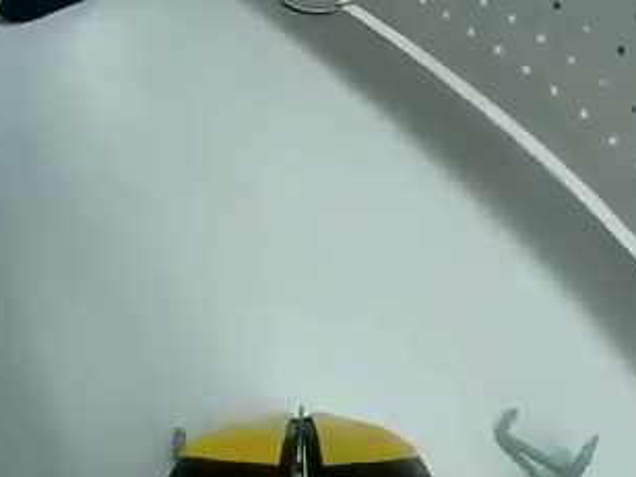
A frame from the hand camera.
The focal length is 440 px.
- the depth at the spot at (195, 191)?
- Approx. 8.0 inches.
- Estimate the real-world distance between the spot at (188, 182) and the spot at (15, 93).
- Approx. 5.9 inches.
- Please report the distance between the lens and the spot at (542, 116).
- Approx. 10.4 inches.
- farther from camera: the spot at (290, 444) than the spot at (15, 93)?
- No.
